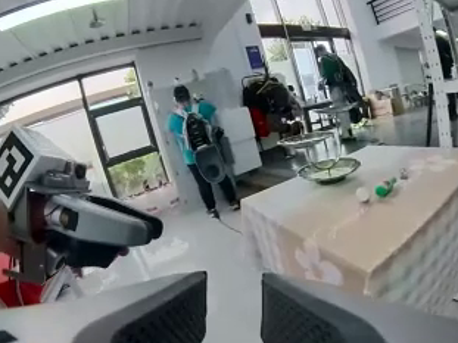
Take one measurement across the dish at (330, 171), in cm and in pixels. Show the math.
Physical size ≈ 22.0 cm
Edges: (301, 176), (358, 167)
Size in pixels = √((358 − 301)² + (176 − 167)²) = 58 px
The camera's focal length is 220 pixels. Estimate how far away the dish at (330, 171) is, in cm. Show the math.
Distance from the camera = focal length × physical size ÷ size in pixels = 220 × 22.0 ÷ 58 = 83.4 cm
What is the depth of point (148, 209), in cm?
318.1
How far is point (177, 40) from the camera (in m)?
3.334
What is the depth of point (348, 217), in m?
0.531
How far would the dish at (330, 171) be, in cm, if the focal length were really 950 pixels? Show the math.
Distance from the camera = focal length × physical size ÷ size in pixels = 950 × 22.0 ÷ 58 = 360.3 cm
